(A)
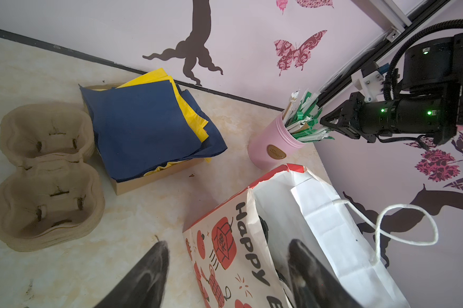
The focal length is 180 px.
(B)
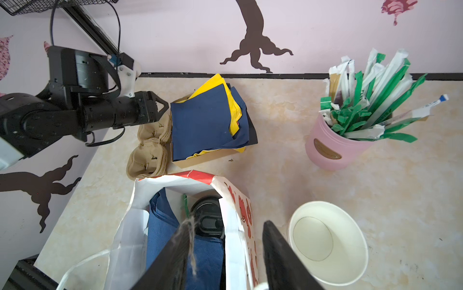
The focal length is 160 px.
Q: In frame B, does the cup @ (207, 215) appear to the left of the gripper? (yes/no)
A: yes
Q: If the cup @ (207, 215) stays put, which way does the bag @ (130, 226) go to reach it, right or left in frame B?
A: right
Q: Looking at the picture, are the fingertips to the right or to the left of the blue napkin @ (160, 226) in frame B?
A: right
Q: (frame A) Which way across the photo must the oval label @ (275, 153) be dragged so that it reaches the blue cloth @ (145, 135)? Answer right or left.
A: left
